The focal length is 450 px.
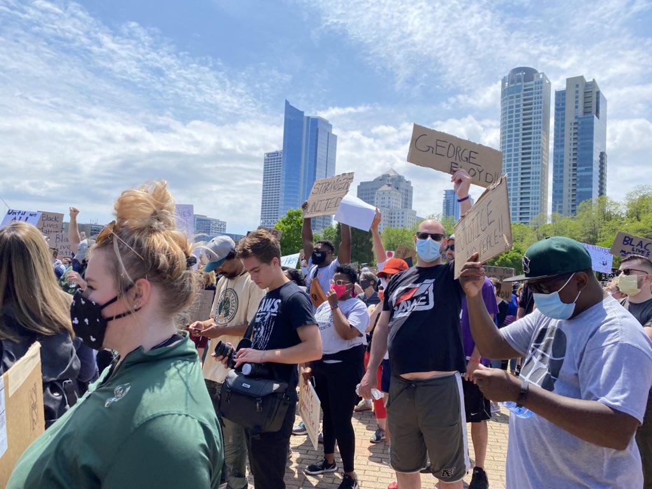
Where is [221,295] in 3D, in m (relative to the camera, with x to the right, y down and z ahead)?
(-0.98, 0.48, 4.23)

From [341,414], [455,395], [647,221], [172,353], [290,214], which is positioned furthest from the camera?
[290,214]

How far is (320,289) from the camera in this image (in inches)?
212

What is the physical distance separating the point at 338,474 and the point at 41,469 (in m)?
4.14

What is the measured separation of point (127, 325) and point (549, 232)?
6206 centimetres

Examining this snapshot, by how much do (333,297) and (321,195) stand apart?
2.82 meters

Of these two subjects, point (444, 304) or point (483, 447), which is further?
point (483, 447)

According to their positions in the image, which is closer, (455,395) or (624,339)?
(624,339)

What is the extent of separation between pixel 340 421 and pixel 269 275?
192 cm

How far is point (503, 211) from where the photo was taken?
2229 mm

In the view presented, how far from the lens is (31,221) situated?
842 cm

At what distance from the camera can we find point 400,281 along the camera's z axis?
3.85 m

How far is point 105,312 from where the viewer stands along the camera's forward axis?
1602mm

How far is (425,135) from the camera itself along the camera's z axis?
3926 millimetres

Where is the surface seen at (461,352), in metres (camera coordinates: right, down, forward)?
(1.06, 0.84, 3.51)

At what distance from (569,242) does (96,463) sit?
2.07 metres

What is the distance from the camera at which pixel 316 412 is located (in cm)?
363

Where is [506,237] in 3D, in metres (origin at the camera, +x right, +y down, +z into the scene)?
(0.87, -0.04, 2.18)

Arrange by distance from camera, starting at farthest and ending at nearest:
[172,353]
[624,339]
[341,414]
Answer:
1. [341,414]
2. [624,339]
3. [172,353]

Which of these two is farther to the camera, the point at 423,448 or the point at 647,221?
the point at 647,221

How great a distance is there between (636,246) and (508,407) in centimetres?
839

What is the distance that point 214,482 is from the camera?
1.47m

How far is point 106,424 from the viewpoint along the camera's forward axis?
1.27 meters
